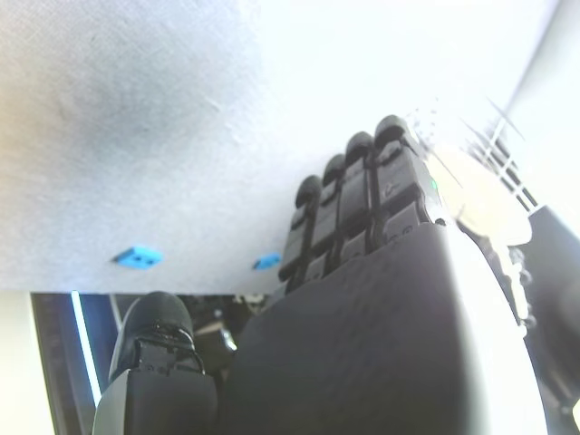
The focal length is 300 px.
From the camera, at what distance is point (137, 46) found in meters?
0.160

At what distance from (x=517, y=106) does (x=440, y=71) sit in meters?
0.230

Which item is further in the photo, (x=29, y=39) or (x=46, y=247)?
(x=46, y=247)

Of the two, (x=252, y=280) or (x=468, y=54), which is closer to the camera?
(x=468, y=54)

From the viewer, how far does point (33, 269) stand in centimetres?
27.3

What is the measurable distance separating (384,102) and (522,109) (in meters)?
0.286

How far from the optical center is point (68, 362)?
0.492 metres

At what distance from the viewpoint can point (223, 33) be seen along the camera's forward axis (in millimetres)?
176

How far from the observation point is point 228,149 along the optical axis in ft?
0.855

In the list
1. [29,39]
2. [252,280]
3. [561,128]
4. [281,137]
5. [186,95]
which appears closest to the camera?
[29,39]

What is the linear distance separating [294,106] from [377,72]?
0.082m

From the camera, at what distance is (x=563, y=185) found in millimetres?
485

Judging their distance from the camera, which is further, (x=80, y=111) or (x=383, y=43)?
(x=383, y=43)

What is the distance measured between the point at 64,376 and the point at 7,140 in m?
0.479

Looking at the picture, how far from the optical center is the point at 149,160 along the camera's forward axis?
0.756 ft

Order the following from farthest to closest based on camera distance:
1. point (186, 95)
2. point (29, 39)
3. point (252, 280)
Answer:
1. point (252, 280)
2. point (186, 95)
3. point (29, 39)

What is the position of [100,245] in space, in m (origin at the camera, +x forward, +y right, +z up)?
(0.291, -0.206, -0.013)

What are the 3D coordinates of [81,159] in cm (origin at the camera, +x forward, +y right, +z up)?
(20.1, -15.6, 4.9)

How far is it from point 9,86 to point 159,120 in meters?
0.076

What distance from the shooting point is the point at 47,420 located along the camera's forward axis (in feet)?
1.406

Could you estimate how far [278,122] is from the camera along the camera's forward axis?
0.855ft

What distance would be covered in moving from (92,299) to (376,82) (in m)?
0.642

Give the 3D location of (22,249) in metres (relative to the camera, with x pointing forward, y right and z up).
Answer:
(0.245, -0.242, -0.015)
